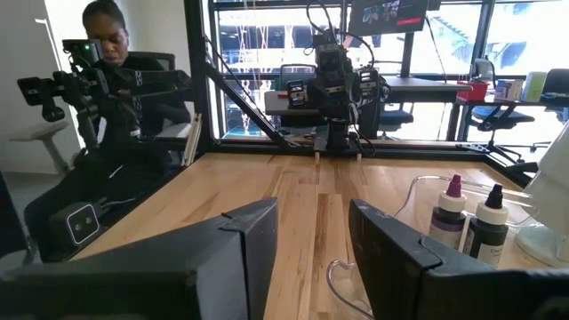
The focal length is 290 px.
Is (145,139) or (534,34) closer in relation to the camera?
(145,139)

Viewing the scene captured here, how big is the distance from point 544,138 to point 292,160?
143.33 inches

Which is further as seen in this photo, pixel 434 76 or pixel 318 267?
pixel 434 76

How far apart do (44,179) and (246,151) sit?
114.08 inches

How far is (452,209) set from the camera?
31.1 cm

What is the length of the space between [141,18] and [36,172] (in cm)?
185.2

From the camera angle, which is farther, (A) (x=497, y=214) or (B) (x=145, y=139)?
(B) (x=145, y=139)

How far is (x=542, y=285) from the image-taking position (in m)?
0.036

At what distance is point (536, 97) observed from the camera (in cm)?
202.5

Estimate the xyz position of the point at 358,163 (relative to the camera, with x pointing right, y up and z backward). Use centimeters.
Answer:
(17.1, -0.4, -71.3)

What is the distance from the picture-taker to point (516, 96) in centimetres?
216.4

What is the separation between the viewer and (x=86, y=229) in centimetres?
40.1

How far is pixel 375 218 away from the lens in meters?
0.086

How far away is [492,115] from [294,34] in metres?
2.193

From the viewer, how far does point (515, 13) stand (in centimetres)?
288.2

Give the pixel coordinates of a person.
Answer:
[116,106]

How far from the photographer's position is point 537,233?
1.315ft

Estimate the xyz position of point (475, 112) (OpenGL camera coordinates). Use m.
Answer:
(1.899, 0.504, -2.923)
